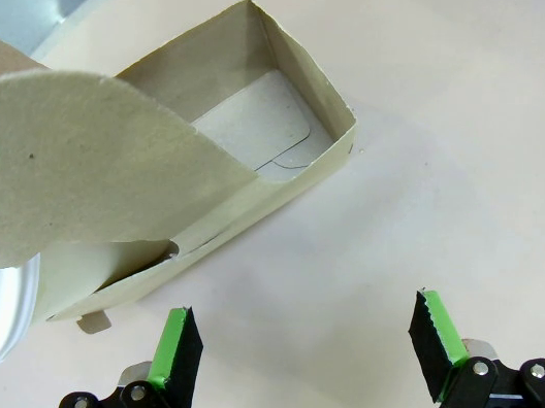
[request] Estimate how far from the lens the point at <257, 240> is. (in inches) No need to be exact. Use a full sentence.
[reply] In this image, the depth of the point at <257, 240> is roughly 10 in.
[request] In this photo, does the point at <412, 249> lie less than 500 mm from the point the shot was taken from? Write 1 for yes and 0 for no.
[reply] 1
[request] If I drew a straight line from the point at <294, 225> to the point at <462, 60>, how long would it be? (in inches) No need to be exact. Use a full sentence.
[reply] The distance separating the point at <294, 225> and the point at <462, 60> is roughly 7 in.
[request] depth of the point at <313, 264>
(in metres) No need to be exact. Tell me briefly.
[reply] The point at <313, 264> is at a depth of 0.24 m.
